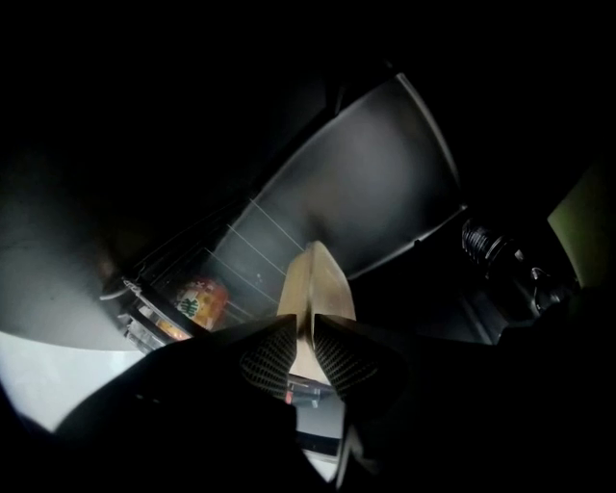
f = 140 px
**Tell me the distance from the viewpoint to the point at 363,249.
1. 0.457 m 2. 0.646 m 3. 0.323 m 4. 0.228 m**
3.

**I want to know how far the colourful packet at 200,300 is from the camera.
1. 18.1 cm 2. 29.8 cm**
1.

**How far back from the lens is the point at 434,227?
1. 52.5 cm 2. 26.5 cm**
2.

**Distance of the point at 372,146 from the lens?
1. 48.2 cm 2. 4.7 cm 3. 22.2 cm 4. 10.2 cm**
3.

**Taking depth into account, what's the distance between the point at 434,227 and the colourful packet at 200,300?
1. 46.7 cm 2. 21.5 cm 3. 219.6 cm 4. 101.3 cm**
1.

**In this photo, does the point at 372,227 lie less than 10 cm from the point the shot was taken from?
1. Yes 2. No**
2.

